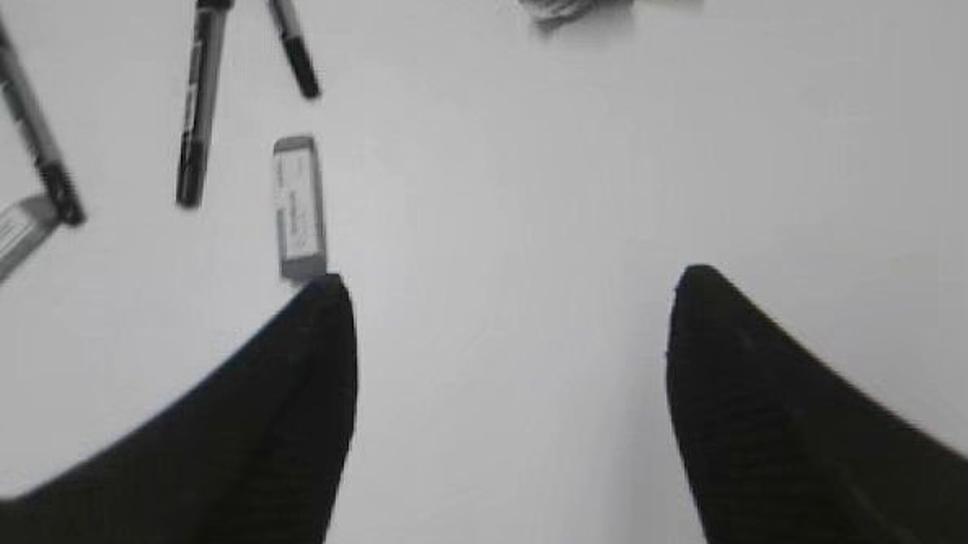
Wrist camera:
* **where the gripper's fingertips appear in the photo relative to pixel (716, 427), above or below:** Above
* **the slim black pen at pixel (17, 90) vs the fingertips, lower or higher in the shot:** Higher
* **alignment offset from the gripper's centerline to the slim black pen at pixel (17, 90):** Left 20.7 cm and down 3.8 cm
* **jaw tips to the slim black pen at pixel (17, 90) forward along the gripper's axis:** 22.9 cm
